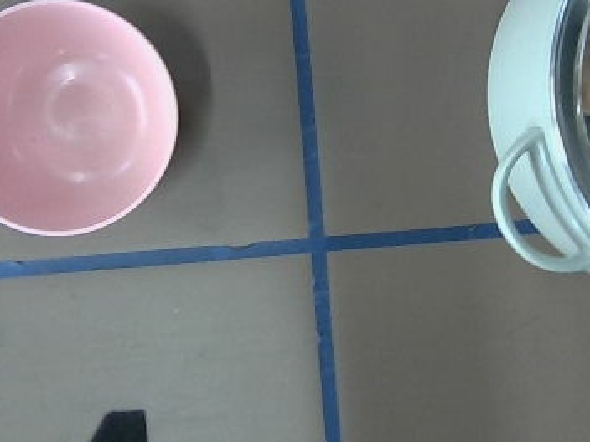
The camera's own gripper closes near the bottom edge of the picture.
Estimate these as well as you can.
Q1. to reach the small pink bowl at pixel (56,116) the gripper should move how much each direction in its frame
(Unit: mm) No need to be exact. Positive means right and down and forward.
A1. -177, -43, 331

